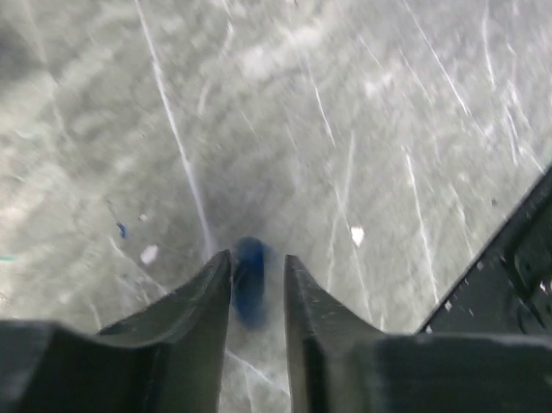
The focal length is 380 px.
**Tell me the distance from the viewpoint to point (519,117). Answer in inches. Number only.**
10.6

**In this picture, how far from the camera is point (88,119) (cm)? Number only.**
14.7

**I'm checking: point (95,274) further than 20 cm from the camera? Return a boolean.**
false

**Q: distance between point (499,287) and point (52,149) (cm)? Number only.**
26.8

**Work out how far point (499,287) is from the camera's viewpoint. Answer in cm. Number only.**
25.0

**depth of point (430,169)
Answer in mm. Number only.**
228

